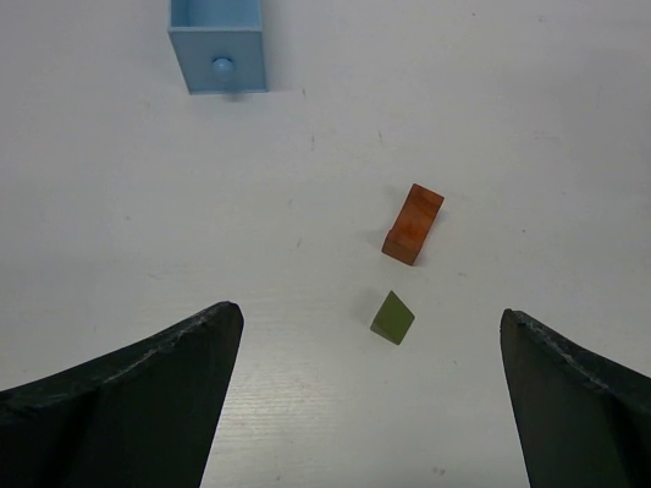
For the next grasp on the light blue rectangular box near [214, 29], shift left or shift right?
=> left
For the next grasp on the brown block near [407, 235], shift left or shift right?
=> right
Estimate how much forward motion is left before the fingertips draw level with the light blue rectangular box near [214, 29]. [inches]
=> 11.9
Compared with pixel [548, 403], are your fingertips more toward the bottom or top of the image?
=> top
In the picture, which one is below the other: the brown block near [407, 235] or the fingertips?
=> the fingertips
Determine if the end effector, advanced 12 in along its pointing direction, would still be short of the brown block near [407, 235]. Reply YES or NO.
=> NO
